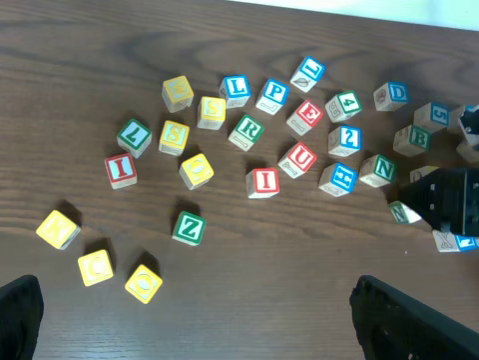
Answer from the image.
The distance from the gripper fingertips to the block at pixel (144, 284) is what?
The block at pixel (144, 284) lies roughly 26.0 centimetres from the fingertips.
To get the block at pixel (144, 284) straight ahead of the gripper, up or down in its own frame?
In gripper coordinates, the vertical direction toward the block at pixel (144, 284) is down.
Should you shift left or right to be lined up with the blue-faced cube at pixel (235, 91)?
To reach the blue-faced cube at pixel (235, 91), the hand has to go right.
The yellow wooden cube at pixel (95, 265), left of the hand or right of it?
To reach the yellow wooden cube at pixel (95, 265), the hand has to go left.
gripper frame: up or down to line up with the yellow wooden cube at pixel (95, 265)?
To aim directly at the yellow wooden cube at pixel (95, 265), the end effector must shift, in its own frame, down.
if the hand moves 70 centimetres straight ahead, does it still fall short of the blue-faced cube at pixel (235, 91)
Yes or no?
no
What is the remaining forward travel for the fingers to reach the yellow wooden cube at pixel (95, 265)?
The approach depth from the fingertips to the yellow wooden cube at pixel (95, 265) is about 19.1 centimetres.
